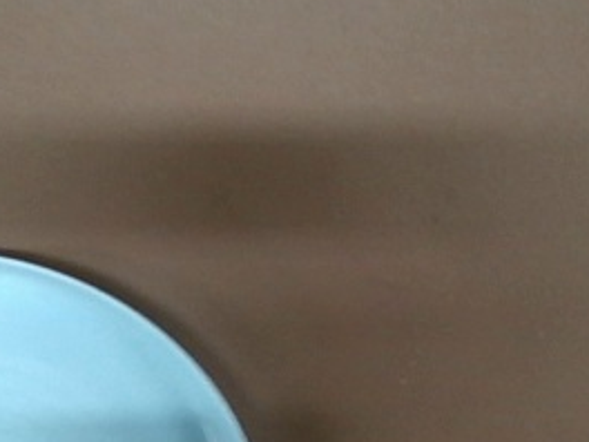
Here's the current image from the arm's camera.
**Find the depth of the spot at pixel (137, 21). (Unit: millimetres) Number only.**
240

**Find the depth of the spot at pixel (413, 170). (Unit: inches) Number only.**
10.0

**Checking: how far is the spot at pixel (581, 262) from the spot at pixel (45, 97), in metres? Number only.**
0.161

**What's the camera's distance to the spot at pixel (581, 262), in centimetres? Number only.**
26.1

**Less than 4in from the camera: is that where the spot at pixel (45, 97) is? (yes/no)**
no

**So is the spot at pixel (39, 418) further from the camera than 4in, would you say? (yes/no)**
yes

